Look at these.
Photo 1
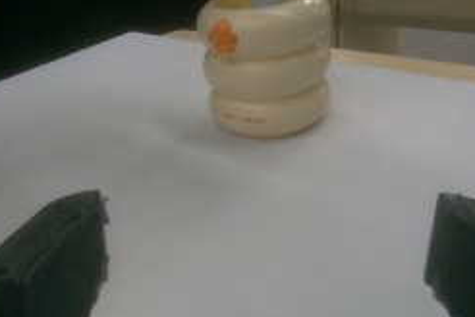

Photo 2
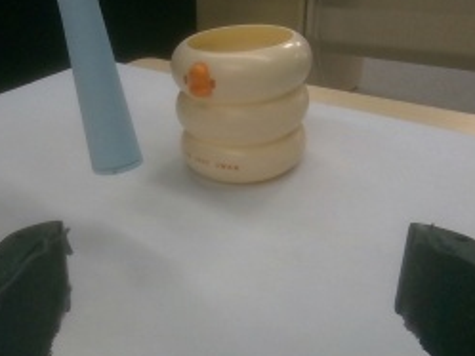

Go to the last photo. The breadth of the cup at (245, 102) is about 97 mm.
